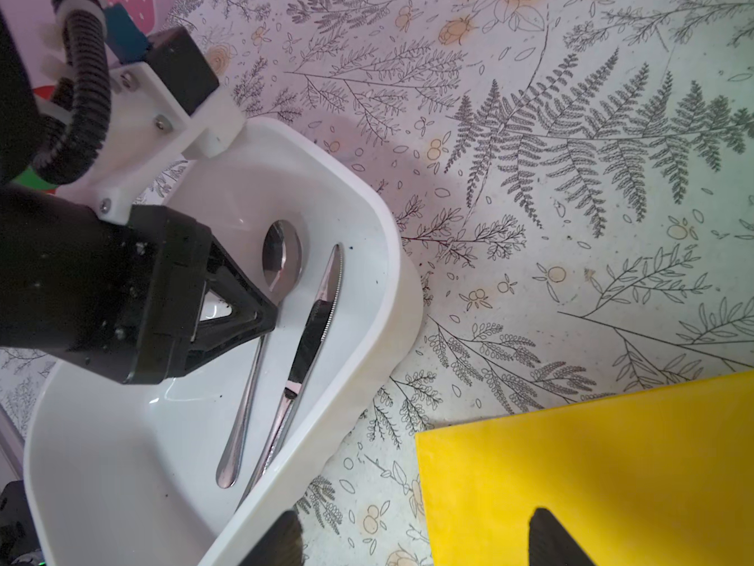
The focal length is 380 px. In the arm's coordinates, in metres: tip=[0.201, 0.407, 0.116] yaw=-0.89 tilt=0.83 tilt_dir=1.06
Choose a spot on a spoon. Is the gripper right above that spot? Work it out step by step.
Spoon: at (281, 259)
Spot straight below the gripper: (487, 485)
Offset right in the picture ~ -0.126 m
Offset up in the picture ~ 0.126 m
Picture right, in the arm's axes = (cos(yaw), sin(yaw)) = (cos(-0.89), sin(-0.89)) = (0.629, -0.777)
Picture up, in the arm's axes = (-sin(yaw), cos(yaw)) = (0.777, 0.629)
Move = offset right * picture right + offset up * picture up = -0.126 * (0.629, -0.777) + 0.126 * (0.777, 0.629) = (0.019, 0.177) m
Goal = tip + move = (0.201, 0.407) + (0.019, 0.177) = (0.220, 0.584) m
Distance to move = sqrt(0.019**2 + 0.177**2) = 0.178 m
Lined up (within 0.02 m)? 0.178 >= 0.02, so no
